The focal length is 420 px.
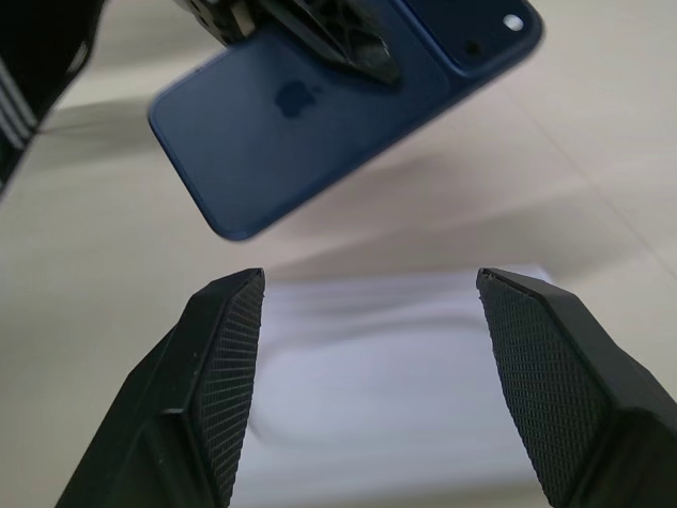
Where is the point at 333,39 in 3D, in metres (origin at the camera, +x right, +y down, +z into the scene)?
(-0.002, -0.076, 0.148)

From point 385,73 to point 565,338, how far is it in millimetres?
114

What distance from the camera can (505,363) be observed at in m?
0.09

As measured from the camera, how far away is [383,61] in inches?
5.82

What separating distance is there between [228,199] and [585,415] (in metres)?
0.13

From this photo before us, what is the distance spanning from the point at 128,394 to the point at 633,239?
0.908 ft

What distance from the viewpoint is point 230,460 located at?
7.2 cm

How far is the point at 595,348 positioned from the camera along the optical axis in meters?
0.07

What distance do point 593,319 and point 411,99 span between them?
0.10 metres

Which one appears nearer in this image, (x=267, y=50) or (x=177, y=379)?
(x=177, y=379)

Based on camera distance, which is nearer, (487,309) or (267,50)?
(487,309)

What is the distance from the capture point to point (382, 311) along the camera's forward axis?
210mm

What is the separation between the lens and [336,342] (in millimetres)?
200

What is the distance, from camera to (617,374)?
0.06 m

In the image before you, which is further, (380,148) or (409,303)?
(409,303)

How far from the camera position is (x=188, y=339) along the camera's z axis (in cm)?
6.8

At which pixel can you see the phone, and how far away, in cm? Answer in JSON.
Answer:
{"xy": [319, 116], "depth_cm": 15.4}

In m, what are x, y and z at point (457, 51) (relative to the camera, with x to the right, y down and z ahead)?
(0.042, -0.071, 0.148)
